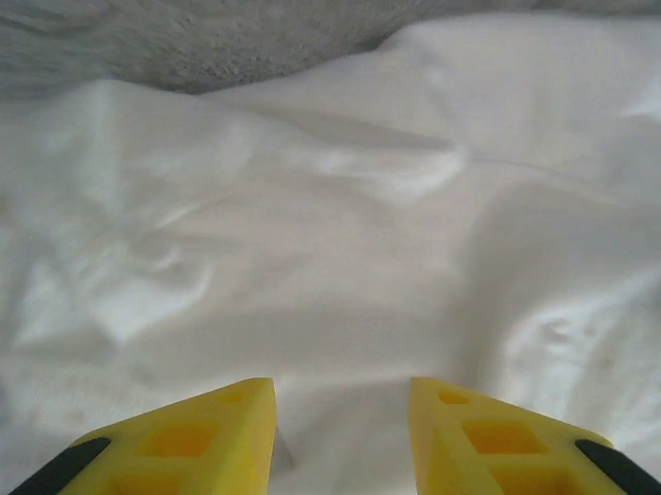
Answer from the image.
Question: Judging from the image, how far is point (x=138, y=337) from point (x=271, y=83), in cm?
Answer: Roughly 9.9 centimeters

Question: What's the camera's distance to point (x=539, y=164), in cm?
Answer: Roughly 16.5 centimeters

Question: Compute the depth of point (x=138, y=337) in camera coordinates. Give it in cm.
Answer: Roughly 14.4 centimeters

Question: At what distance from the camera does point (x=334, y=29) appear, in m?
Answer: Roughly 0.128 meters

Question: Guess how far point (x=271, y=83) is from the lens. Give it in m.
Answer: Roughly 0.128 meters

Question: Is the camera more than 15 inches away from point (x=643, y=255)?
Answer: Nope

